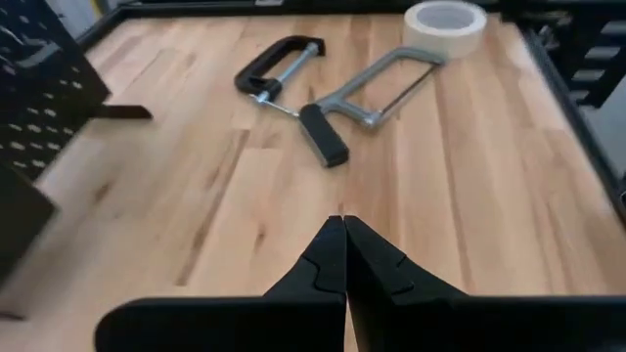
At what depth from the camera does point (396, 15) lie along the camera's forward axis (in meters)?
0.566

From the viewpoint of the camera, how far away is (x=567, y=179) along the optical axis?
0.307 metres

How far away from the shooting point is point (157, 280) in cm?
26.9

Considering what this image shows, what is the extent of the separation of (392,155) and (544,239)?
155mm

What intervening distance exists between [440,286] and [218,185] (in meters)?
0.300

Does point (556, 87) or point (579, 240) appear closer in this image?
point (579, 240)

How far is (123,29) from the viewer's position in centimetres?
60.9

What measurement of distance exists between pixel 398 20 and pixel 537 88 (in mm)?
263

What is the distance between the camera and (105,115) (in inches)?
16.58

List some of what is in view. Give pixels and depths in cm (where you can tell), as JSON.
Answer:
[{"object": "grey bar clamp", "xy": [324, 139], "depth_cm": 34.5}, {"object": "white tape roll", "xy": [445, 16], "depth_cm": 48.2}, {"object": "black C-clamp", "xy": [277, 71]}]

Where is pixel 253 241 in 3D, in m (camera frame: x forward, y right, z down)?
(0.287, -0.056, 0.056)

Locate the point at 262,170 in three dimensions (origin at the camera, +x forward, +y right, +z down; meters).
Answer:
(0.343, -0.057, -0.009)

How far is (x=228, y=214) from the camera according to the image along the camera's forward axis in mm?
309

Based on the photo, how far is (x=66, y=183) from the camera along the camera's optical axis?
0.350 metres

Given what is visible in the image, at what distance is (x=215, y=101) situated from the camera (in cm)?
43.2

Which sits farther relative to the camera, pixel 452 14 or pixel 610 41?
pixel 610 41

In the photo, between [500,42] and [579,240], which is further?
[500,42]

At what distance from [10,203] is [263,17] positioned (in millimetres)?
513
